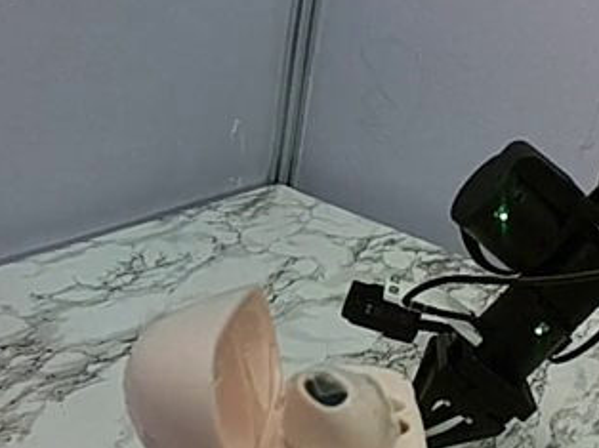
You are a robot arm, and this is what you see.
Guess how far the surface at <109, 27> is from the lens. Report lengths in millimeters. 691 millimeters
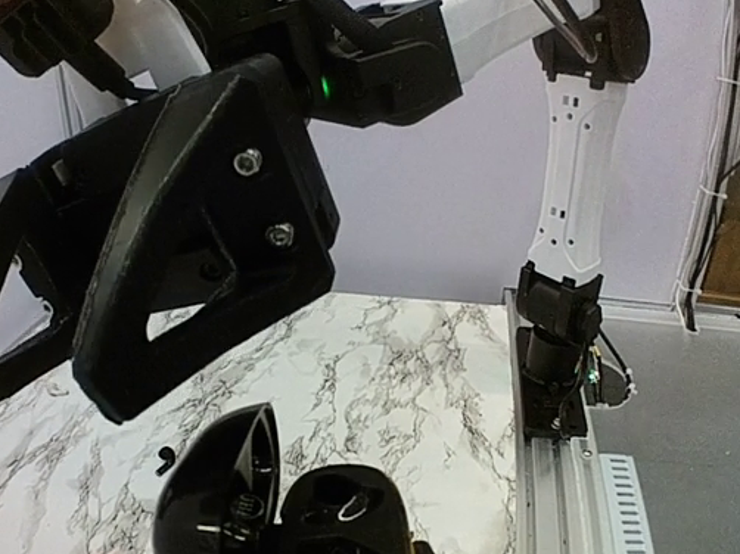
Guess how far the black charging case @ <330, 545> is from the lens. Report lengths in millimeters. 76 millimeters
